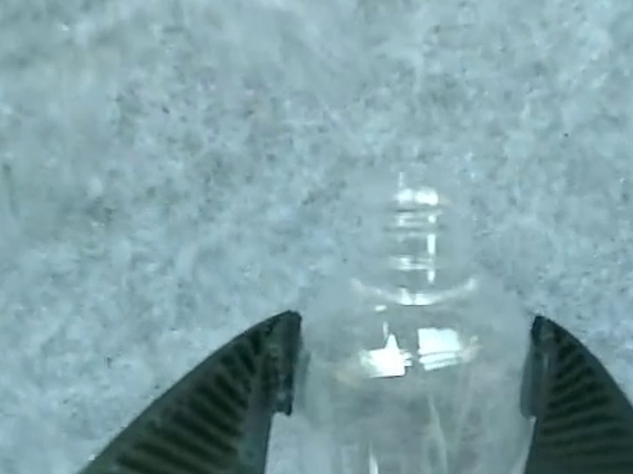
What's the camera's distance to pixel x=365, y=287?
about 13.8 centimeters

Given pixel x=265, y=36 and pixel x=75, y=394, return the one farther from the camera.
pixel x=75, y=394

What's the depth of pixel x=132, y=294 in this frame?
about 15.0 centimeters

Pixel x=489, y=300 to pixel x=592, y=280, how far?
about 2.7 centimeters

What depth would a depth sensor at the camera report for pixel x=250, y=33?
about 13.0 centimeters

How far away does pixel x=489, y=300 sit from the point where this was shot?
about 13.7 centimeters

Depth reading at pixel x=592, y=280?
about 14.3 centimeters

